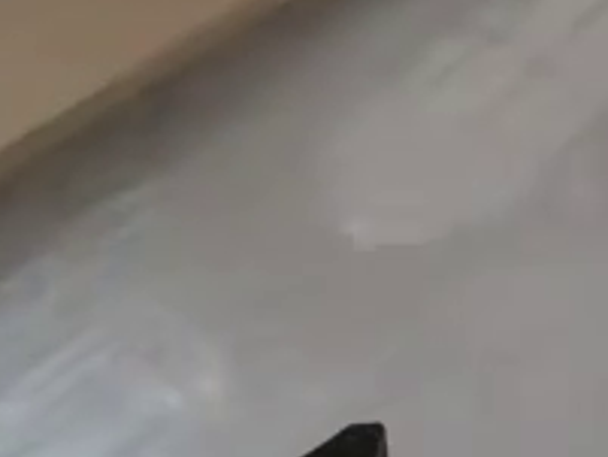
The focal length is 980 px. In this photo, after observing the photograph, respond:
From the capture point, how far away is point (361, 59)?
33.8 centimetres

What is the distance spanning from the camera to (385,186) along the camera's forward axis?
1.037ft

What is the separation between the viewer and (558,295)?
313 mm

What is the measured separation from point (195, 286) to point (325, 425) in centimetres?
5.2

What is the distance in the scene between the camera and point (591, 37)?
37.8 cm

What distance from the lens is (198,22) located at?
26.7 cm

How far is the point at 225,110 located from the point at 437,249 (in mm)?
77

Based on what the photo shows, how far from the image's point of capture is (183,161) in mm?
300

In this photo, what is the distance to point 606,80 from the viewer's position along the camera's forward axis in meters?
0.369

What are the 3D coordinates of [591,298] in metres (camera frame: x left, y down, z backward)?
(-0.096, 0.023, -0.317)

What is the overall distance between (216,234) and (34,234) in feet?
0.153

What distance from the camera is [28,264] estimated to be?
272 millimetres

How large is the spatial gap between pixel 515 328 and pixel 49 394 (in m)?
0.135

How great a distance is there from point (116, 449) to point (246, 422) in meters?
0.033

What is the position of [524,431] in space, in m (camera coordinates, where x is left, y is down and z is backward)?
(-0.066, 0.061, -0.286)

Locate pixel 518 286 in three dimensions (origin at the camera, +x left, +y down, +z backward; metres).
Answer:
(-0.069, 0.018, -0.310)

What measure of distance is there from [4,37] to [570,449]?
0.187m

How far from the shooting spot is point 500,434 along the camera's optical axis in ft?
0.929
